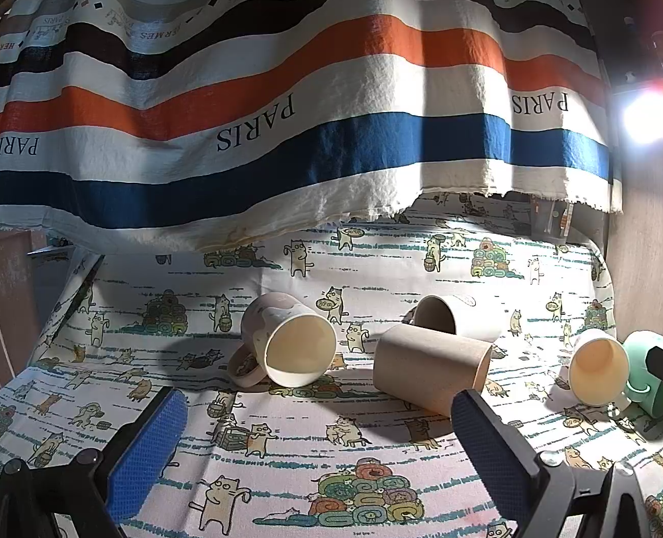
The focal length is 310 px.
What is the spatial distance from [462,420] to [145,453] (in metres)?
0.103

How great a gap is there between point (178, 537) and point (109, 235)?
0.350 meters

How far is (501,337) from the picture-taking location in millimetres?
433

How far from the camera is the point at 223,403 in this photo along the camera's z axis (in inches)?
10.66

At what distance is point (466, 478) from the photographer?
0.178m

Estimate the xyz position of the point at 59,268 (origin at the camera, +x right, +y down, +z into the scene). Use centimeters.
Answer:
(-46.2, -1.5, 38.7)

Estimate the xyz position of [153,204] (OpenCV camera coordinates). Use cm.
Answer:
(-22.5, -8.8, 34.9)

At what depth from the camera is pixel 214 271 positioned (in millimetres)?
419

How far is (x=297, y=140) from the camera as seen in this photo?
321 millimetres

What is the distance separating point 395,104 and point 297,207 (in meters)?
0.162

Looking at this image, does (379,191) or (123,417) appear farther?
(379,191)

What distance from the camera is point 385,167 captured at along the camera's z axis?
12.63 inches

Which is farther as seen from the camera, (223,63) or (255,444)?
(223,63)

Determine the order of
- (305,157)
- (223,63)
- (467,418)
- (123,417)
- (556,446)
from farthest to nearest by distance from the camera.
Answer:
(223,63)
(305,157)
(123,417)
(556,446)
(467,418)

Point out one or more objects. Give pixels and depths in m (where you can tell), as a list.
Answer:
- white mug [596, 374]
- white cup [454, 316]
- green mug [647, 379]
- tan square cup [430, 368]: 0.252 m
- patterned mug [285, 343]: 0.334 m
- striped cloth [268, 127]: 0.353 m

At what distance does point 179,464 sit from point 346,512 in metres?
0.130

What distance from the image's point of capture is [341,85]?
307 millimetres

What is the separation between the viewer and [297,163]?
31.9 cm
